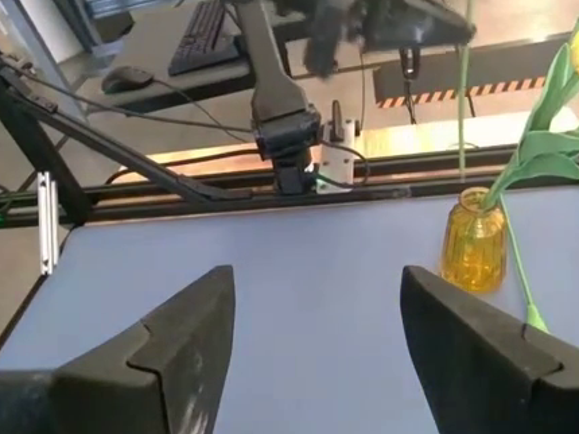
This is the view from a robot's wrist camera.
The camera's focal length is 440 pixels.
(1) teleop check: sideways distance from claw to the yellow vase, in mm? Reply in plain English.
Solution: 178 mm to the right.
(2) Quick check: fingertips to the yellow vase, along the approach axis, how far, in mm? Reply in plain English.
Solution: Approx. 292 mm.
